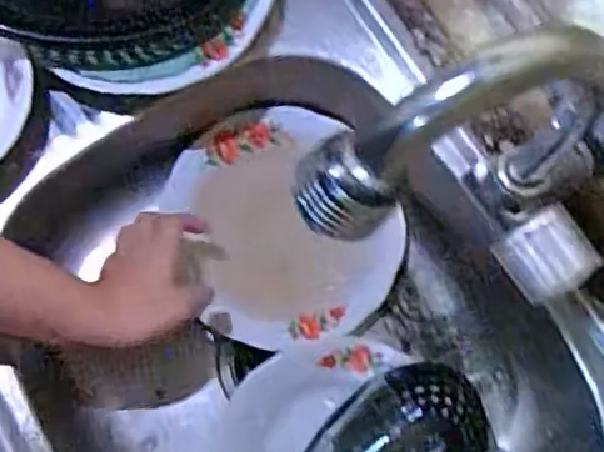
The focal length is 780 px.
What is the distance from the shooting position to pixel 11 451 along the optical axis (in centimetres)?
52.7

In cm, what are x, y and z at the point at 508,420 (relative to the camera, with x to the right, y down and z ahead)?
(16.9, 16.0, 68.1)

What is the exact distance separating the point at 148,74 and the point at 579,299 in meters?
0.35

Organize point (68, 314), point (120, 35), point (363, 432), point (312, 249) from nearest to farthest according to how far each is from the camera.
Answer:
1. point (68, 314)
2. point (120, 35)
3. point (363, 432)
4. point (312, 249)

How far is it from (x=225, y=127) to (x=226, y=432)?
26.1 cm

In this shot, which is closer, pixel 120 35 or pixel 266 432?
pixel 120 35

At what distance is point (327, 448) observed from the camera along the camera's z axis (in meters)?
0.64

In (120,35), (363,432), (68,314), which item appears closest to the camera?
(68,314)

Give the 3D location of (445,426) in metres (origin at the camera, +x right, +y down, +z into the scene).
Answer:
(0.110, 0.155, 0.634)

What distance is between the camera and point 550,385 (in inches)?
26.36

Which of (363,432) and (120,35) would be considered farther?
(363,432)

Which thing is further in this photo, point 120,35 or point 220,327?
point 220,327

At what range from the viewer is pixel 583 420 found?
664 mm

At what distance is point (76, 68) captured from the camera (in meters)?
0.55

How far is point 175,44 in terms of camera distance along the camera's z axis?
574mm

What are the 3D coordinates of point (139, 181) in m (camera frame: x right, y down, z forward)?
(-0.147, -0.040, 0.697)

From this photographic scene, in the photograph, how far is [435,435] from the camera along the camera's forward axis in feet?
2.07

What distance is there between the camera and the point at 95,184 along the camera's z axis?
27.34 inches

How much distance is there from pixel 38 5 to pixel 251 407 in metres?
0.36

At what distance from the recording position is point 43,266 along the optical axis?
0.47 metres

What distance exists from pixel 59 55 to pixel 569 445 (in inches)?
19.83

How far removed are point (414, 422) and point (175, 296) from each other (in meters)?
0.23

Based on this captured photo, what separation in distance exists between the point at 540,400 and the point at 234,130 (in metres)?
0.34
